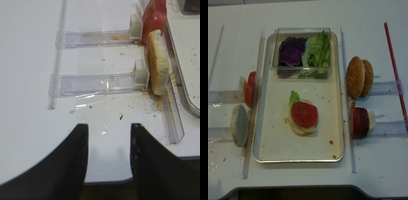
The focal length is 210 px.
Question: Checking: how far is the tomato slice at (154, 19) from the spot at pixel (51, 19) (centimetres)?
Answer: 24.5 cm

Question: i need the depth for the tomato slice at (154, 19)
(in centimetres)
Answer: 34.7 cm

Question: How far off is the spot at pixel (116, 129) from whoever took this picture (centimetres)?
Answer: 33.1 cm

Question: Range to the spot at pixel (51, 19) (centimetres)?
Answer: 47.6 cm

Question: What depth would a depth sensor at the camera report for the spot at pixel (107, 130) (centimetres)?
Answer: 33.2 cm

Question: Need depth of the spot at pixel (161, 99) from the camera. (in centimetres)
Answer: 35.1 cm

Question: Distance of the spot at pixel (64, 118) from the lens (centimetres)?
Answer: 34.8 cm

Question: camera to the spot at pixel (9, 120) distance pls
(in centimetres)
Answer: 35.4 cm

